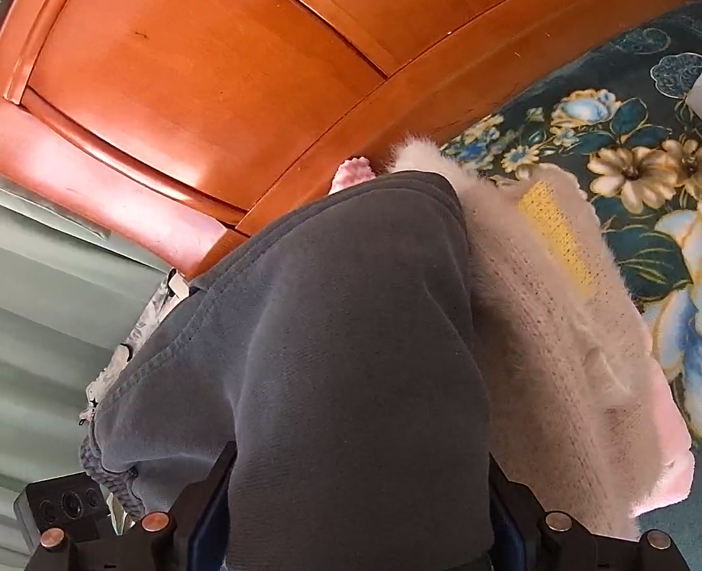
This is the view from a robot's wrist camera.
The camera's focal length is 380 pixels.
what is distance of pixel (284, 99) to the camera
Answer in mm. Tell me briefly. Measured from the camera, pixel (284, 99) is 401 millimetres away.
Of pixel (230, 488) and pixel (659, 244), which has the smaller depth? Tell me briefly. Of pixel (230, 488) and pixel (659, 244), the camera is closer to pixel (230, 488).
Need to know the nearer one: pixel (326, 291) or pixel (205, 381). Tell me briefly. Of pixel (326, 291) and pixel (205, 381), the one in front from the camera's view is pixel (326, 291).
Let me know the depth of pixel (336, 354). Answer in mm. Tell me briefly. The distance from the camera to pixel (336, 354) is 91 millimetres.
Roughly how far is pixel (336, 354) from pixel (326, 291) in the actual scene in mm? Tell me briefly. The distance separating pixel (336, 354) and pixel (326, 291) is roughly 20 millimetres.
